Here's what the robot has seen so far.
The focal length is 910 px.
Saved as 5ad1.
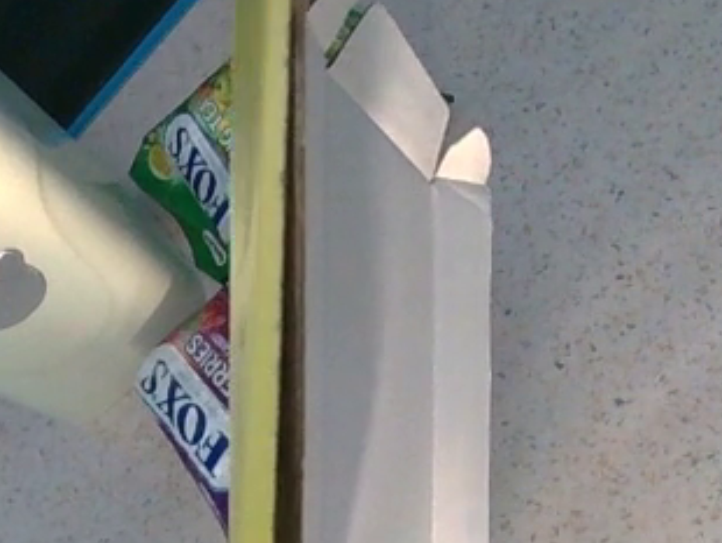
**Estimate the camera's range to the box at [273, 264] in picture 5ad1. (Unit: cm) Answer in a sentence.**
From the lens, the box at [273, 264] in picture 5ad1 is about 6.4 cm away.

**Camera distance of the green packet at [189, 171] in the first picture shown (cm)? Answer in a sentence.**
The green packet at [189, 171] in the first picture shown is at a depth of 53.3 cm.

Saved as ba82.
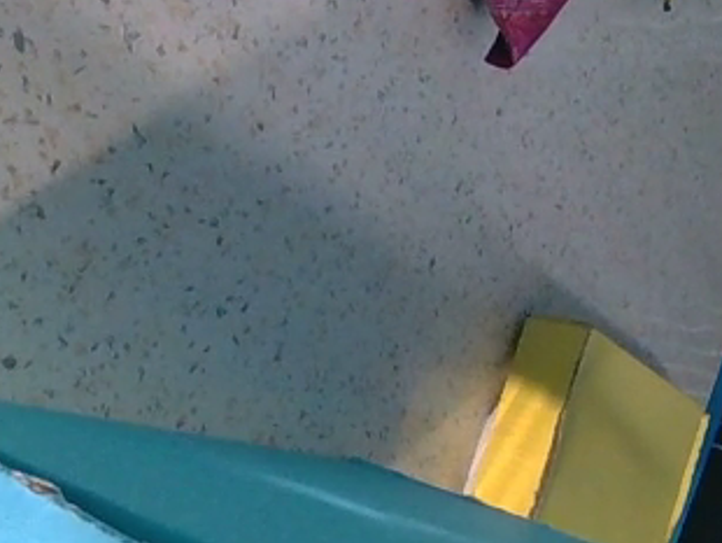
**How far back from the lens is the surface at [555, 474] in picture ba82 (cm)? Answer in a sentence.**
The surface at [555, 474] in picture ba82 is at a depth of 39.5 cm.

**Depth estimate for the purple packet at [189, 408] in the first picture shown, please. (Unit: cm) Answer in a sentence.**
The purple packet at [189, 408] in the first picture shown appears at a camera distance of 43.1 cm.

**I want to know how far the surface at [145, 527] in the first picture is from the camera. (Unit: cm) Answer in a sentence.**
From where the picture was taken, the surface at [145, 527] in the first picture is about 46.3 cm away.

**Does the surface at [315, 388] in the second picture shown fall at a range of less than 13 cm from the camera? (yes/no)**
No

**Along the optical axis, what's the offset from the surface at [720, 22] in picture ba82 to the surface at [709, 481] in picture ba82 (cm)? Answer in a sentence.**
Measured from the camera, the surface at [709, 481] in picture ba82 sits behind the surface at [720, 22] in picture ba82 by 17.4 cm.

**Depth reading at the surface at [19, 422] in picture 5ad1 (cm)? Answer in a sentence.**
From where the picture was taken, the surface at [19, 422] in picture 5ad1 is about 53.4 cm away.

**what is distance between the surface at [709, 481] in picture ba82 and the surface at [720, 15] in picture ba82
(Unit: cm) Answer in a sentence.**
The surface at [720, 15] in picture ba82 lies at a distance from the surface at [709, 481] in picture ba82 of about 35.6 cm.

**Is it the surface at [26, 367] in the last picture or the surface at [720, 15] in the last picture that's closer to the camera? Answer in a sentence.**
Between the surface at [26, 367] in the last picture and the surface at [720, 15] in the last picture, the lens is nearest to the surface at [26, 367] in the last picture.

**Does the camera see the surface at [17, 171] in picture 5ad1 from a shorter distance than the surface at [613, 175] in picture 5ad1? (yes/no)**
Yes

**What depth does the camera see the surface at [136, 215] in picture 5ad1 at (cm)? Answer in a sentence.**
The range from the camera to the surface at [136, 215] in picture 5ad1 is 48.8 cm.

